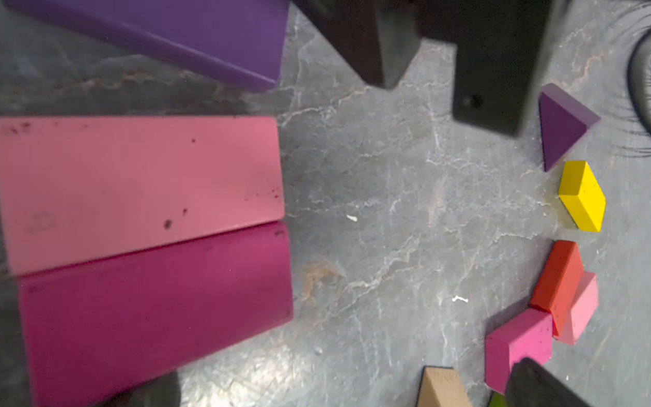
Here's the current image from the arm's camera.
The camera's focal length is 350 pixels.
Query: What depth would a depth sensor at the camera report for the spot at pixel (118, 79), in cm? Reply in plain English.
Result: By my estimate, the spot at pixel (118, 79) is 8.8 cm from the camera.
Query: Can you estimate how far the spot at pixel (477, 225) is from the spot at pixel (386, 81), in cm? Reply in plain English.
Result: Straight-line distance, the spot at pixel (386, 81) to the spot at pixel (477, 225): 14.4 cm.
Query: Tell me the distance from the camera to the spot at pixel (206, 370). I need it in cm. Reply in plain English.
Result: The spot at pixel (206, 370) lies at roughly 10.9 cm from the camera.
Query: Checking: how far is the spot at pixel (386, 81) from my camera right now, in cm? Reply in plain English.
Result: From the viewpoint of this photo, the spot at pixel (386, 81) is 7.6 cm away.
Query: How far back from the lens is the spot at pixel (209, 143), in cm? Reply in plain English.
Result: The spot at pixel (209, 143) has a depth from the camera of 8.8 cm.
